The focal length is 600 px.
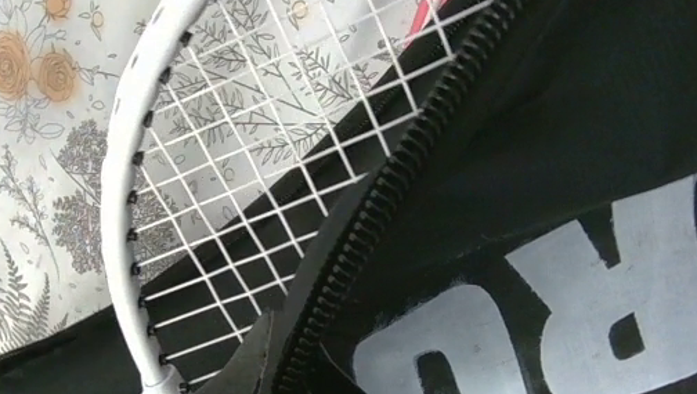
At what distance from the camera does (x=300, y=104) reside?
0.273m

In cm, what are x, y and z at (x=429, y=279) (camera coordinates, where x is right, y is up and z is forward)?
(3.3, -3.5, 25.1)

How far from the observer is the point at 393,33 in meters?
0.254

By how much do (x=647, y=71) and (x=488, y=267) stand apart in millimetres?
90

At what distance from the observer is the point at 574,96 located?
0.227 m

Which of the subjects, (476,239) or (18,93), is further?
(18,93)

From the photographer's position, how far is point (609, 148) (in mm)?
228

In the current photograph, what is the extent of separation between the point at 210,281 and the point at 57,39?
0.171 m

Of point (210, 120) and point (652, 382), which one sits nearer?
point (652, 382)

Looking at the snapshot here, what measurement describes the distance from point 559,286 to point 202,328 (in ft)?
0.495

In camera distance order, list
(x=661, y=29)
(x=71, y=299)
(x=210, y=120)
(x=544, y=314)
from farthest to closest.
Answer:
1. (x=71, y=299)
2. (x=210, y=120)
3. (x=544, y=314)
4. (x=661, y=29)

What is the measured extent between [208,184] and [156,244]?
48mm

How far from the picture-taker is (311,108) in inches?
10.68

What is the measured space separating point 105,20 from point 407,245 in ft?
0.646

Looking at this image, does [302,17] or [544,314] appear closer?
[544,314]

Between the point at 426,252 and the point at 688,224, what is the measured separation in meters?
0.093

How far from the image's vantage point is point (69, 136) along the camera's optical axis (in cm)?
32.7

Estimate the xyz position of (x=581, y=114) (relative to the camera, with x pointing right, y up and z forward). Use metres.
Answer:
(0.083, 0.029, 0.228)

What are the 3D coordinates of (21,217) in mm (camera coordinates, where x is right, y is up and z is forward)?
(-203, -12, 351)

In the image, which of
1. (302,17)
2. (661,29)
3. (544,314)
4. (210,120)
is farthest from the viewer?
(210,120)

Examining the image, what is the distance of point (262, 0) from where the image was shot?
27.3 centimetres

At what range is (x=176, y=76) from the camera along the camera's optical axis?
0.295 metres

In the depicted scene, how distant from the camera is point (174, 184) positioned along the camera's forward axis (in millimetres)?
305
